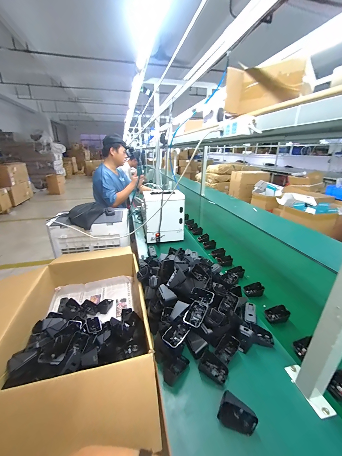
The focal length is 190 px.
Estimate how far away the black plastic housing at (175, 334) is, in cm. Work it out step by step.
Opposite edges: (184, 322), (167, 345)
Real span ≈ 7.3 cm
Span in the image = √((184 - 167)² + (345 - 322)²) = 29 px
Distance from the camera = focal length × real span / span in the image = 190 × 7.3 / 29 = 47.8 cm
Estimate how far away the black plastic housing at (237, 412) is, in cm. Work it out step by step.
Opposite edges: (220, 403), (254, 430)
Real span ≈ 8.8 cm
Span in the image = √((254 - 220)² + (430 - 403)²) = 43 px
Distance from the camera = focal length × real span / span in the image = 190 × 8.8 / 43 = 38.9 cm
